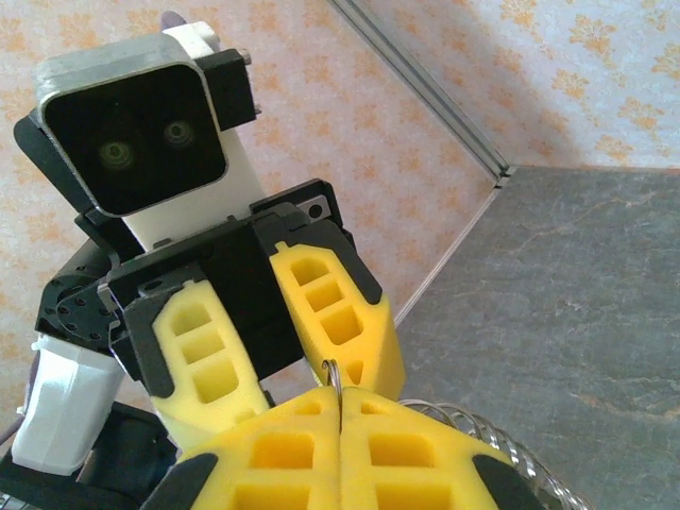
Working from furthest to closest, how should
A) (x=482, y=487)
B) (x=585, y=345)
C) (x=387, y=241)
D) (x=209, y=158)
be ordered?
(x=387, y=241) > (x=585, y=345) > (x=209, y=158) > (x=482, y=487)

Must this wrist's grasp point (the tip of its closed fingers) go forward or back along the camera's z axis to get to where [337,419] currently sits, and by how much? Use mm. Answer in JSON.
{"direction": "back", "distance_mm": 18}

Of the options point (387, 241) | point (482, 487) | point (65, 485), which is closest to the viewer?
point (482, 487)

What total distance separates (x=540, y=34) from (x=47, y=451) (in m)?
0.671

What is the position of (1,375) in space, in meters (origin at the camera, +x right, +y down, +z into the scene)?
(-0.586, 0.212, 0.704)

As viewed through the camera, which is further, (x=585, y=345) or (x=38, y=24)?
(x=38, y=24)

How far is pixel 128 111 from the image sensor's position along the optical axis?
0.376 feet

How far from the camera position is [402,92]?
2.604ft

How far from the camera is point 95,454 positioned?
1.256ft

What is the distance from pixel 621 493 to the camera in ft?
1.250

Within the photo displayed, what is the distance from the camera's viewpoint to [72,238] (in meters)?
0.687

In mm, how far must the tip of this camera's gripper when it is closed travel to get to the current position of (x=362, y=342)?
24

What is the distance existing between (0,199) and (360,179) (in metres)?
0.598

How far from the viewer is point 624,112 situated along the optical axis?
1.716 feet

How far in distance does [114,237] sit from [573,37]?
1.730ft

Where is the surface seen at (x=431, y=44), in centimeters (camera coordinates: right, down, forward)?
(14.5, -34.3, 68.3)

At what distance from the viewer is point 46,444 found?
0.330 meters

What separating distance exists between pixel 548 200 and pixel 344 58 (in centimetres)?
43.4

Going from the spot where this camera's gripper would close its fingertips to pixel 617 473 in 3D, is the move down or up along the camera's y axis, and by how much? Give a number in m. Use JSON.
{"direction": "down", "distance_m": 0.176}

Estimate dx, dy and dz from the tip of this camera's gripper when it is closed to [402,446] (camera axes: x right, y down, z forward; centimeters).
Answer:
(1.0, -0.1, -2.2)

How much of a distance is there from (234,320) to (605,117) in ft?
1.946

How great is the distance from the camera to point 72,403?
0.305m

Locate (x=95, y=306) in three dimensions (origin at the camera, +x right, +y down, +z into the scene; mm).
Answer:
(-141, 31, 233)

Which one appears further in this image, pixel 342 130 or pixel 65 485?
pixel 342 130

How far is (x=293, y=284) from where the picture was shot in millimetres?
130

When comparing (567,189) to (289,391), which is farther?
(289,391)

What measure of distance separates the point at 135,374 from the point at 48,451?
0.874 ft
